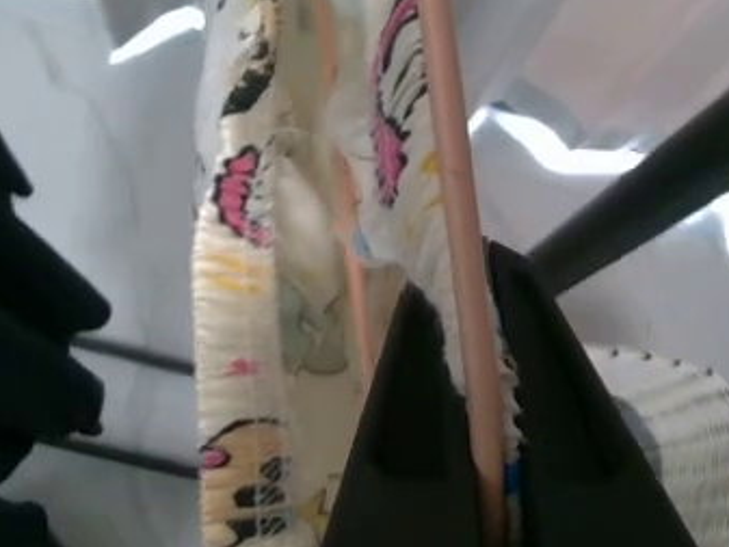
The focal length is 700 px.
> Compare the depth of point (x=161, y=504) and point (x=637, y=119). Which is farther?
point (x=637, y=119)
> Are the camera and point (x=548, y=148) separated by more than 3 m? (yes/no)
no
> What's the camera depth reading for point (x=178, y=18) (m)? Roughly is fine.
1.2 m
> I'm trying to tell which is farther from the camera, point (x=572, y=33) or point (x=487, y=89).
point (x=487, y=89)
